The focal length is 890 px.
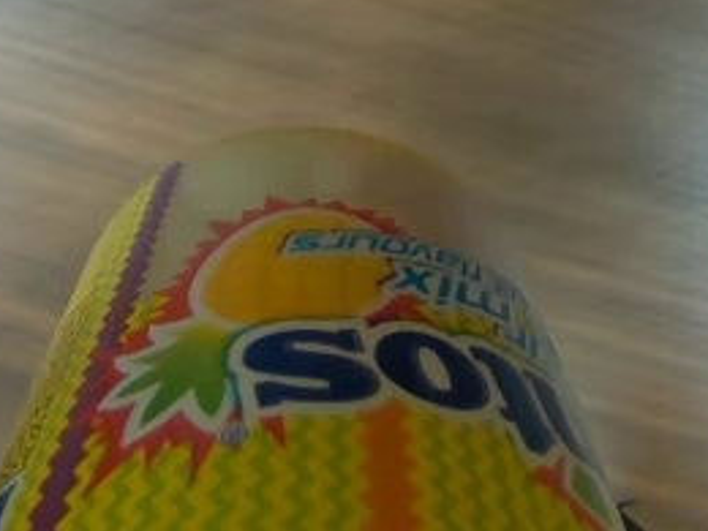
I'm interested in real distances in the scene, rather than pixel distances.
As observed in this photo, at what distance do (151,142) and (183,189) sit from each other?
8.0 centimetres

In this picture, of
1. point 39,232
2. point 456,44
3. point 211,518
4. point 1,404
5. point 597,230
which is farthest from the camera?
point 1,404

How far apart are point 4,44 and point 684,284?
0.469 feet

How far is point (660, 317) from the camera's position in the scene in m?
0.20

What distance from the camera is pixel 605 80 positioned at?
0.15 m

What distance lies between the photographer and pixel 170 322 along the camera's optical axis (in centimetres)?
7.5

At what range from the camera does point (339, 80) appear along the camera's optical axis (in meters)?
0.16

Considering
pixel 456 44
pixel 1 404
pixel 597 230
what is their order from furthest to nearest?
1. pixel 1 404
2. pixel 597 230
3. pixel 456 44

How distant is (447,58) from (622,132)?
0.03m

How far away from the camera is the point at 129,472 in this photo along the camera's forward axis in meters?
0.06

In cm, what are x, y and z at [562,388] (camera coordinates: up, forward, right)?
(-1.1, 8.6, 2.0)

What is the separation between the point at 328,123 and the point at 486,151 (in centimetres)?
3.0

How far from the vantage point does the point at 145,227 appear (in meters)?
0.09

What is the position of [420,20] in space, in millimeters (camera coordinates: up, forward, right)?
(41, 145, 11)

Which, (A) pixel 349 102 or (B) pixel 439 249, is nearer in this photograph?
(B) pixel 439 249

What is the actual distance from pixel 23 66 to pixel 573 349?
0.13 metres

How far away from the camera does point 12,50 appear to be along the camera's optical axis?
0.520 feet

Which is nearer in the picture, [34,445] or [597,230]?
[34,445]

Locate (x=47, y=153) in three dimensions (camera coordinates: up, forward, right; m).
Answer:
(0.023, 0.178, -0.063)

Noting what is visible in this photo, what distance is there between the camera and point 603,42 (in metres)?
0.14

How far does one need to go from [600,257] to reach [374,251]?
0.361 ft

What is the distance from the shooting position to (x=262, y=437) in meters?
0.06
